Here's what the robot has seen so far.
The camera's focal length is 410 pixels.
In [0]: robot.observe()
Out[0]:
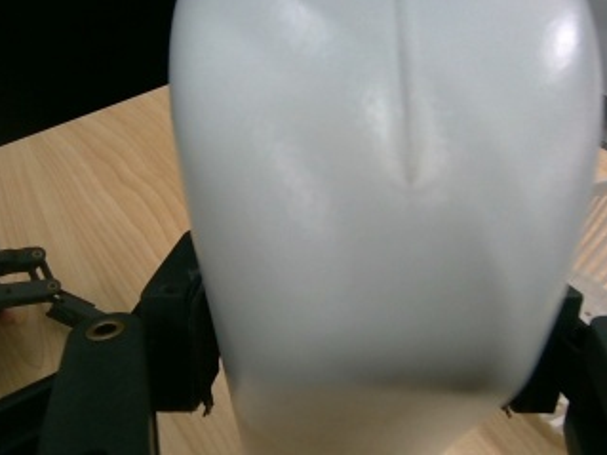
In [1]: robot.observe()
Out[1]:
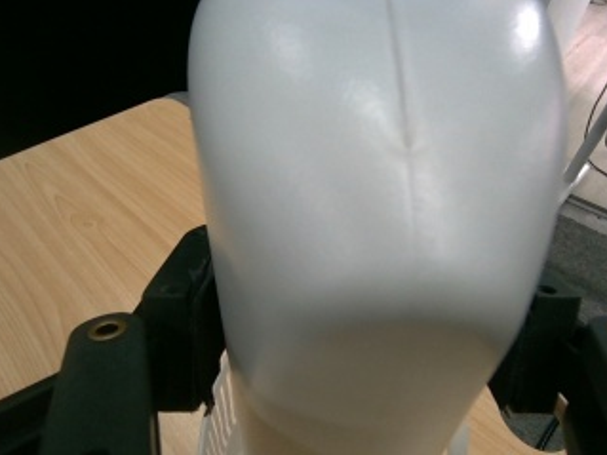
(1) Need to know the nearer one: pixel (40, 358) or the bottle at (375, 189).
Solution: the bottle at (375, 189)
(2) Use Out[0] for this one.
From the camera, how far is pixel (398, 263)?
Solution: about 0.05 m
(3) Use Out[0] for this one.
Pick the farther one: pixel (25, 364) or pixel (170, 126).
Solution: pixel (170, 126)
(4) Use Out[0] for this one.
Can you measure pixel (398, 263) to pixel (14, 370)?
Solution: about 0.30 m
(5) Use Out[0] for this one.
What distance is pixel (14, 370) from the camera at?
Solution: about 0.26 m
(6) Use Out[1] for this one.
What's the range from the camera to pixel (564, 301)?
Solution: about 0.07 m
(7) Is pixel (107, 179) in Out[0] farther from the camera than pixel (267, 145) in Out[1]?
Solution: yes
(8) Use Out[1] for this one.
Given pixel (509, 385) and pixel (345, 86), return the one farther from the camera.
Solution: pixel (509, 385)
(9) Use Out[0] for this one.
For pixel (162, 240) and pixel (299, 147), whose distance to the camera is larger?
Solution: pixel (162, 240)
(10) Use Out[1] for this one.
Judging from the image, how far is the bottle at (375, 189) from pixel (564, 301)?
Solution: about 0.05 m
